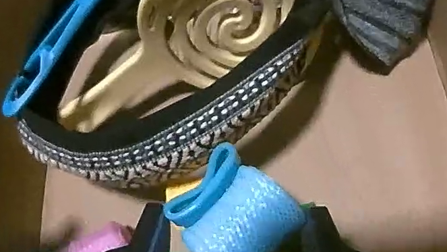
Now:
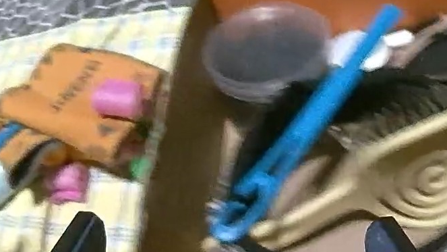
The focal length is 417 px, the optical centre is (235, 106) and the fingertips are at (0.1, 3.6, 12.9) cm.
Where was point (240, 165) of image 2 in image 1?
[33, 43]
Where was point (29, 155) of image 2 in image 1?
out of view
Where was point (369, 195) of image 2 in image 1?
[176, 62]
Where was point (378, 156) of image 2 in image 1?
[145, 6]
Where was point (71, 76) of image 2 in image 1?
out of view
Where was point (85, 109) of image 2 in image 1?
out of view
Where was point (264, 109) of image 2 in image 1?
out of view
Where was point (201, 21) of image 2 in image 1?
out of view
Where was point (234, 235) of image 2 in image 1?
[16, 109]
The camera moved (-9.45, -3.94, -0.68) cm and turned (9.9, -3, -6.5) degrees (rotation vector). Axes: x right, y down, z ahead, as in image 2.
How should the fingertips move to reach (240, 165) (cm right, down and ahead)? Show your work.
Same point in image 1: (33, 43)
Lens distortion: too large to triangulate
Depth by eye ≈ 21.1 cm
Right of the camera = (x − centre x) × depth ÷ focal length = (240 − 235) × 21.1 ÷ 417 = 0.3 cm
Down from the camera = (y − centre y) × depth ÷ focal length = (165 − 106) × 21.1 ÷ 417 = 3.0 cm
Offset = (right, down, depth) − fingertips = (0.3, 3.0, 21.1) − (0.1, 3.6, 12.9) = (0.2, -0.6, 8.2) cm
Between the fingers? no
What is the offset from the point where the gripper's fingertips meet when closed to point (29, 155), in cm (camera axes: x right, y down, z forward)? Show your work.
Same point in image 1: out of view, so can't triangulate
Depth by eye ≈ 27.2 cm
Right of the camera ≈ -14.8 cm
Down from the camera ≈ 3.5 cm
Offset = (right, down, depth) − fingertips = (-14.8, 3.5, 27.2) − (0.1, 3.6, 12.9) = (-14.9, -0.1, 14.3) cm
Between the fingers? no
